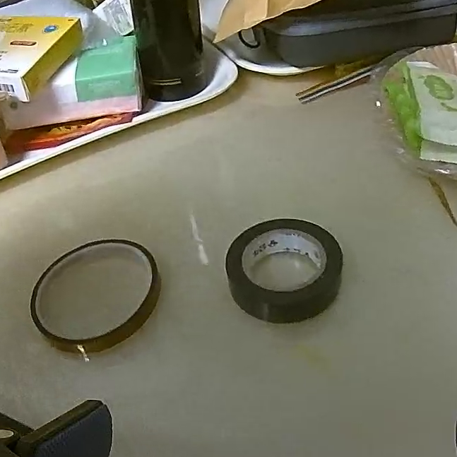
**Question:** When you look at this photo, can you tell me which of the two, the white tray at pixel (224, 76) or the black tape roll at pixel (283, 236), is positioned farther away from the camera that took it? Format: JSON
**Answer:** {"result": "white tray"}

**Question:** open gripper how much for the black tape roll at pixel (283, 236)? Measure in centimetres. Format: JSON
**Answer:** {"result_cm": 7.1}

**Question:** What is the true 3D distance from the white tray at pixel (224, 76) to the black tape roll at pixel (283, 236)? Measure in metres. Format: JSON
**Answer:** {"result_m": 0.240}

